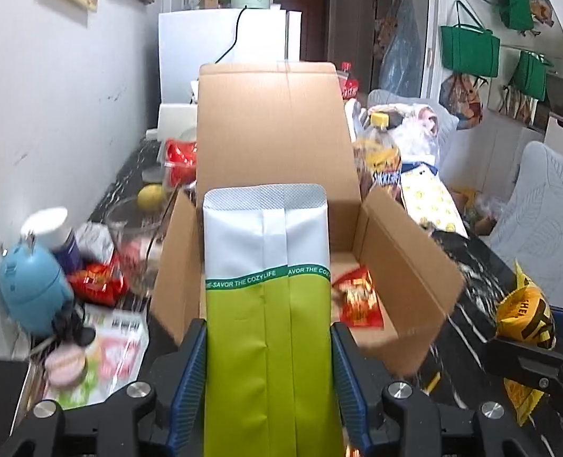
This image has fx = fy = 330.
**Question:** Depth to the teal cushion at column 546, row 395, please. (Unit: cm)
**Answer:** I can't see the teal cushion here.

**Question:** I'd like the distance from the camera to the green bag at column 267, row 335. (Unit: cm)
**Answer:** 10.9 centimetres.

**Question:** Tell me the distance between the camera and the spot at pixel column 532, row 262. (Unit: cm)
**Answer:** 62.2 centimetres.

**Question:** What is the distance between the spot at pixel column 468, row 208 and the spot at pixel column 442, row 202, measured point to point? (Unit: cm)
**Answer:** 161.0 centimetres.

